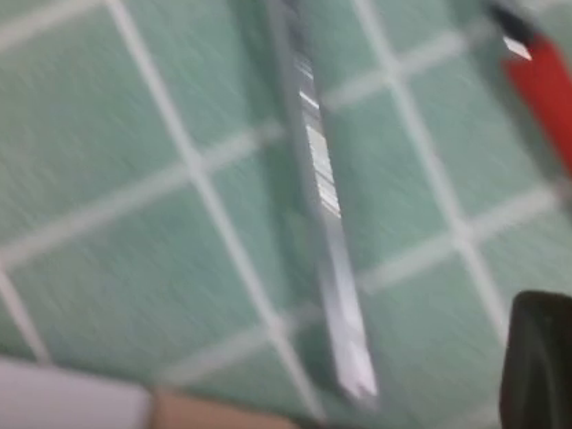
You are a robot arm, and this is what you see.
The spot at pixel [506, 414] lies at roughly 12.3 cm from the camera.
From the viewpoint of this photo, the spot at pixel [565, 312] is 10.7 cm away.
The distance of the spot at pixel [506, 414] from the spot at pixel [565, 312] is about 2.3 cm.
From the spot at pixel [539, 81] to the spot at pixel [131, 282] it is 9.3 cm.
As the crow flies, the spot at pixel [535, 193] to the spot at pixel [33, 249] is 10.6 cm.
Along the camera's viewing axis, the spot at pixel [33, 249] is 16.8 cm out.
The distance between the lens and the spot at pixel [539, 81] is 17.2 cm.
